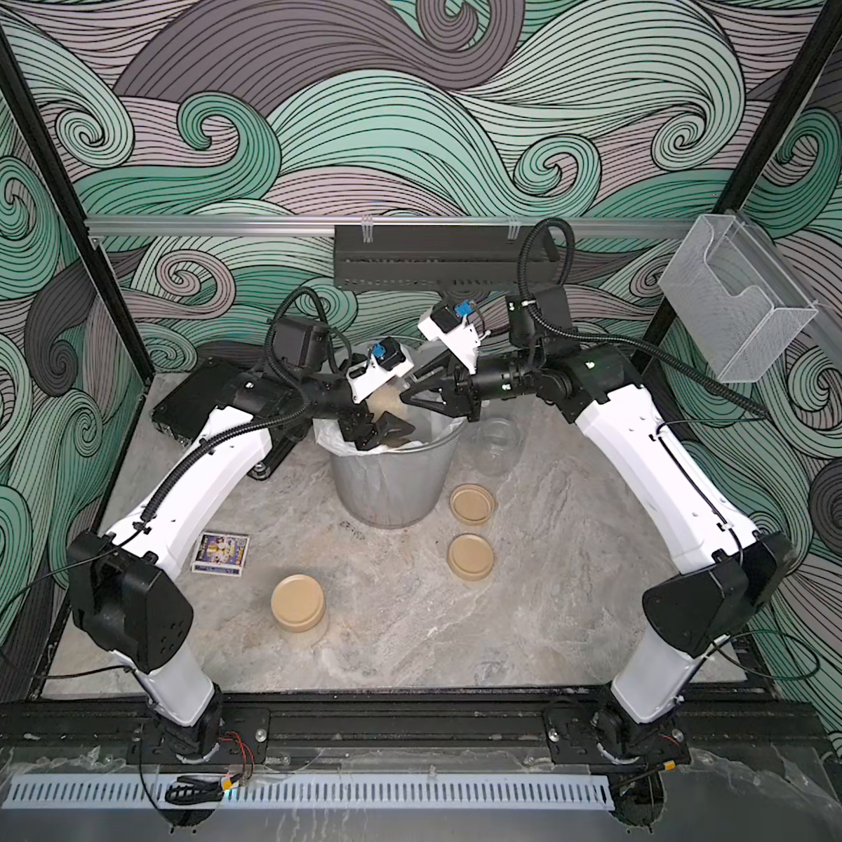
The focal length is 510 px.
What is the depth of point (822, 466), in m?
0.767
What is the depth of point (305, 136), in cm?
86.9
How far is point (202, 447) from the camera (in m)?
0.508
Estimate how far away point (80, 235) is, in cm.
96.6
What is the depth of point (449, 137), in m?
0.865
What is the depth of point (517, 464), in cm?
107.0
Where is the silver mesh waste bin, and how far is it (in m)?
(392, 489), 0.859 m
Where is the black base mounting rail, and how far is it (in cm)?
(545, 730), 75.2 cm
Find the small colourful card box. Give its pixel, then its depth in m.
(217, 552), 0.919 m
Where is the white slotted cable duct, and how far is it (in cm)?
(114, 791), 71.2 cm
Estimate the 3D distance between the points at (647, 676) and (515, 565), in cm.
34.5
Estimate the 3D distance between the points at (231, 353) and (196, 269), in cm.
21.6
